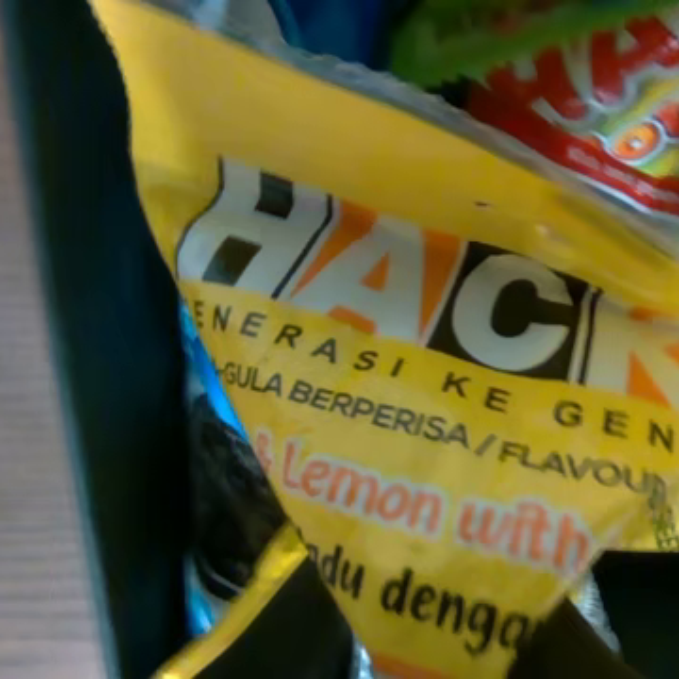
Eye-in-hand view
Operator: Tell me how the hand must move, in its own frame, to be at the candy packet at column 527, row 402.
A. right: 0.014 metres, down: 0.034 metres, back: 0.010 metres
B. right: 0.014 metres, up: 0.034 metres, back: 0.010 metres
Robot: B.
